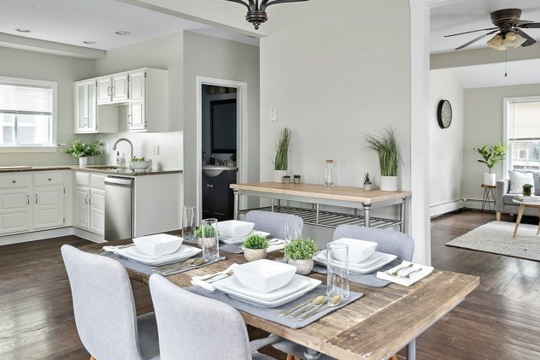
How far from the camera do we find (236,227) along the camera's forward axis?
2298mm

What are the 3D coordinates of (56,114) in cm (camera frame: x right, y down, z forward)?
(-301, -93, 620)

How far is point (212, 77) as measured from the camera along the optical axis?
5.59 meters

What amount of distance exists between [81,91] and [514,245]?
5.98 m

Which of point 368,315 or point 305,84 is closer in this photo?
point 368,315

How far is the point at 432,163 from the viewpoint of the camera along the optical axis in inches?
289

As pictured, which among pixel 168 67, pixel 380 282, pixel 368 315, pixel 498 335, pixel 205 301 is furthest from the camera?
pixel 168 67

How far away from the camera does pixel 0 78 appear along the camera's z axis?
558 cm

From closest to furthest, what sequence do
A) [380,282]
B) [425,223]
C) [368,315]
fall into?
1. [368,315]
2. [380,282]
3. [425,223]

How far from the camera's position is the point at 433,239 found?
19.2 feet

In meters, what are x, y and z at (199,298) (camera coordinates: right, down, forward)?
(-0.18, 0.30, 1.14)

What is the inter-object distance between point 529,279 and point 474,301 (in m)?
0.97

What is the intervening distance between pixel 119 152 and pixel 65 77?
136 cm

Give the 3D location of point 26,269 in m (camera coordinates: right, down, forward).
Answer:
(-2.35, 0.86, 4.30)

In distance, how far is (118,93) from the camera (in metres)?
5.61

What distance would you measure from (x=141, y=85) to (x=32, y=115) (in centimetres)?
184

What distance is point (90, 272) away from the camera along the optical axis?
1.56 meters

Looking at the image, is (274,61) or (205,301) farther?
(274,61)

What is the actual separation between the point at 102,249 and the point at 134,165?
345 centimetres

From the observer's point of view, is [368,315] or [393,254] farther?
[393,254]

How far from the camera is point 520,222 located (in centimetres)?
704

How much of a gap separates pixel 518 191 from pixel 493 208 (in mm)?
833

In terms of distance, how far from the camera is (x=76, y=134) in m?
6.47
